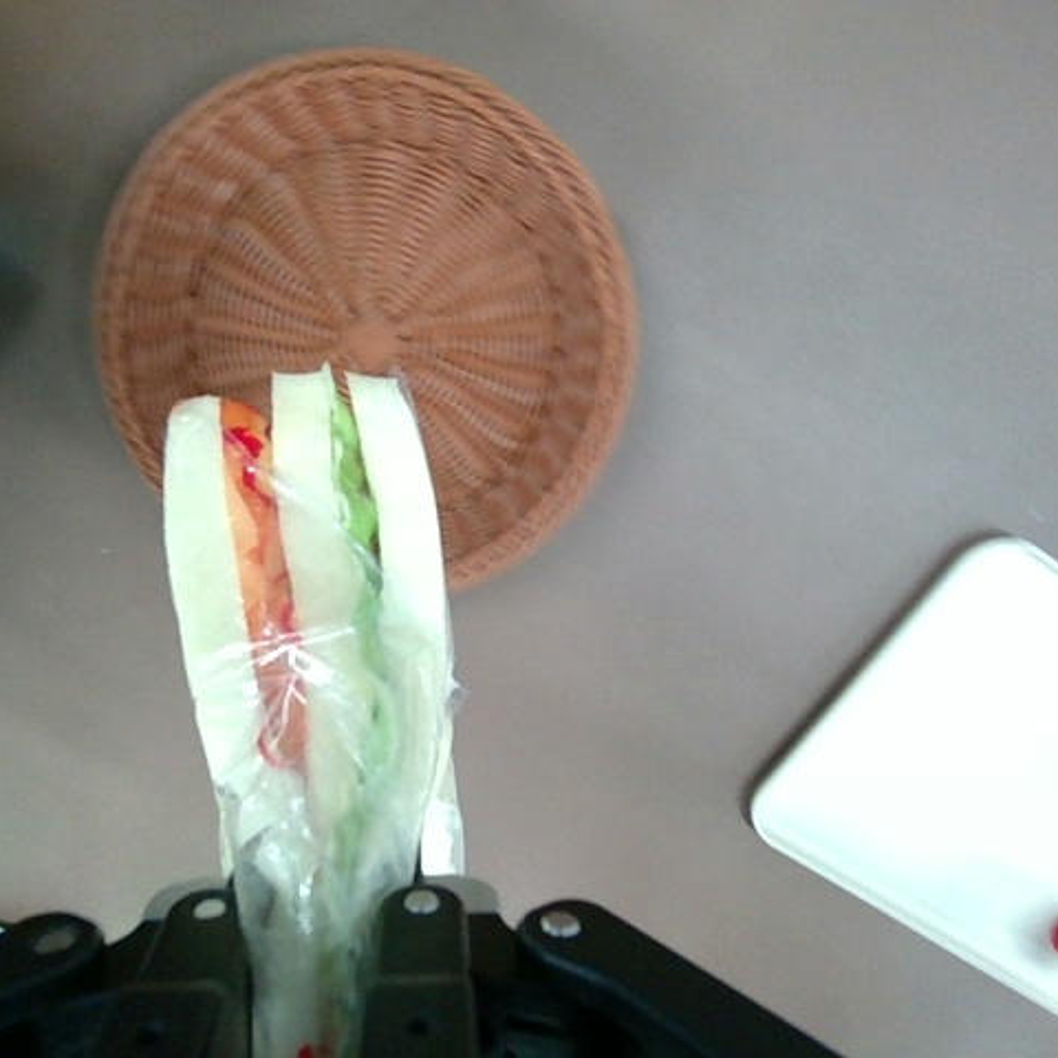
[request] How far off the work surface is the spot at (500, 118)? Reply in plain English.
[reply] It's 0.059 m up.
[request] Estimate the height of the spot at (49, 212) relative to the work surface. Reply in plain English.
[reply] Its height is 0.000 m.
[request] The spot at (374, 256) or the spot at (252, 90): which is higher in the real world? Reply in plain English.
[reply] It's the spot at (252, 90).
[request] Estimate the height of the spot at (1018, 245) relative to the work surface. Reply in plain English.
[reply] It's 0.000 m up.
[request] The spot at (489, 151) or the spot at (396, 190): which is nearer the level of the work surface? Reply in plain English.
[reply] The spot at (396, 190) is lower.
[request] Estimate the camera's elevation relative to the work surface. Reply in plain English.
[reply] The camera is at 0.526 m.
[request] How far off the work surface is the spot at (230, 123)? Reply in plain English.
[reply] It's 0.047 m up.
